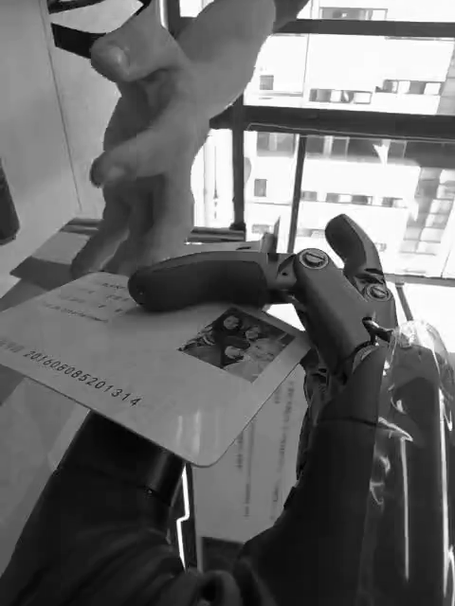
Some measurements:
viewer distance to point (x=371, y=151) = 11.0 feet
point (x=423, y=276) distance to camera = 12.8 feet
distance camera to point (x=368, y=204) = 11.8 feet
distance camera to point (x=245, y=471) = 13.5 feet
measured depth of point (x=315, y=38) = 9.5 feet
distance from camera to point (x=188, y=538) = 16.7 feet
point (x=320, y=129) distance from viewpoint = 10.1 feet
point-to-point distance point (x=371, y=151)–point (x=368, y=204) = 1.5 feet
